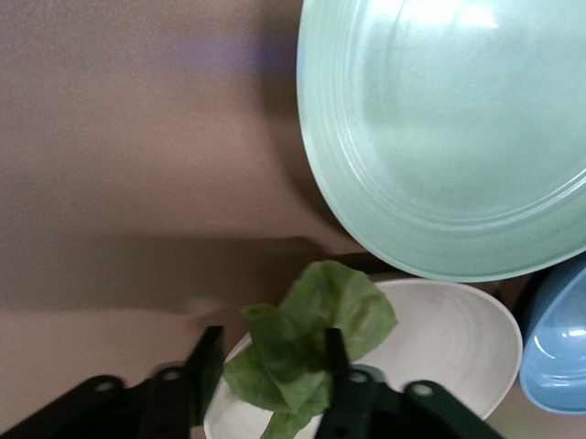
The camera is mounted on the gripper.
**Question:** What's the camera's distance to the lettuce at (311, 320), in cm?
**Answer:** 14.4 cm.

**Question:** How far does the blue plate at (558, 347) lie from the point of view of this shot, in cm?
**Answer:** 25.2 cm.

**Question:** How far off is the spot at pixel (428, 65) from whoever took this picture, in cm?
**Answer:** 13.8 cm.

**Question:** Estimate the distance between the camera and the spot at pixel (42, 262). Measure in cm.
**Answer:** 16.2 cm.

**Question:** If I'm looking through this camera, how far away is the mint-green plate at (458, 137), in cm?
**Answer:** 15.5 cm.

**Question:** How far does the camera sit from the spot at pixel (449, 267), in cm?
**Answer:** 17.4 cm.

**Question:** Is the spot at pixel (533, 349) or is the spot at pixel (32, 197) the farther one from the camera?
**Answer:** The spot at pixel (533, 349).

